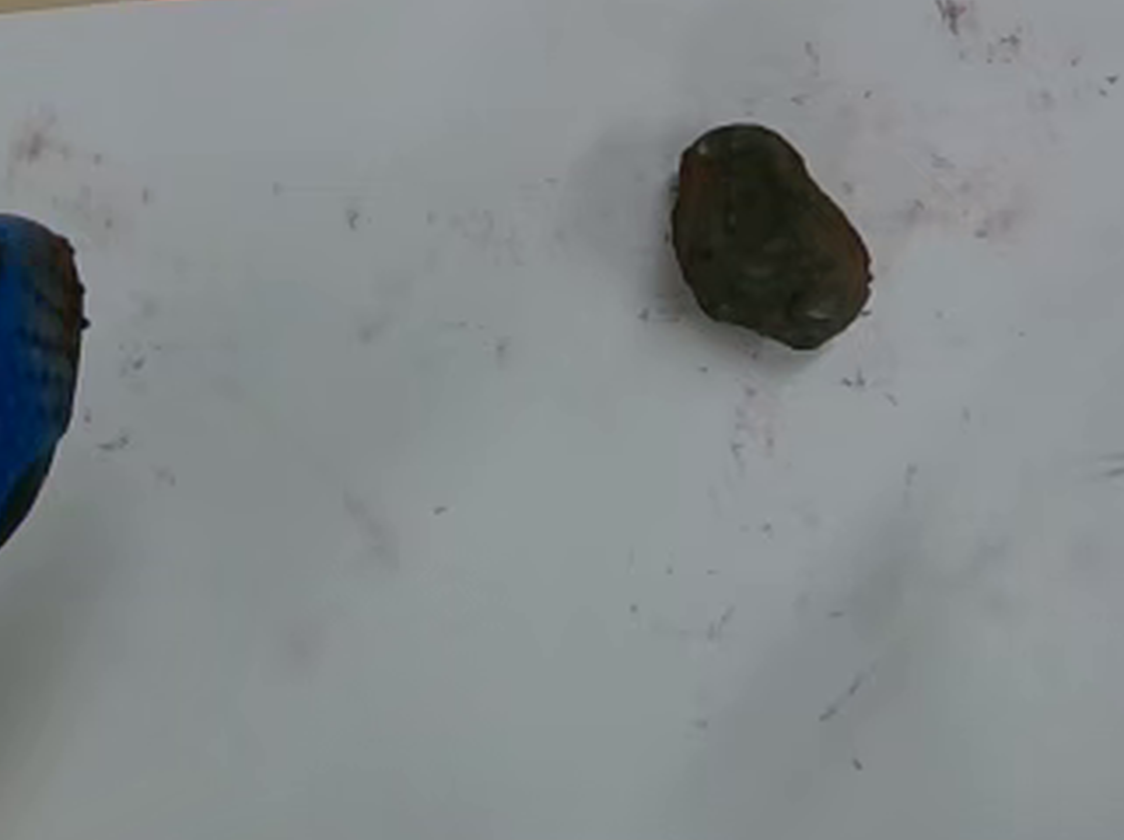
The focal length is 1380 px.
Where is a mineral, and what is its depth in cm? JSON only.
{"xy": [768, 236], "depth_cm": 15.5}
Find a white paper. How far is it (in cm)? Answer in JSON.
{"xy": [442, 761], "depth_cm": 17.5}
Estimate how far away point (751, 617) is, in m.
0.178
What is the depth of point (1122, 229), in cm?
18.3
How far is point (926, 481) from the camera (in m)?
0.180
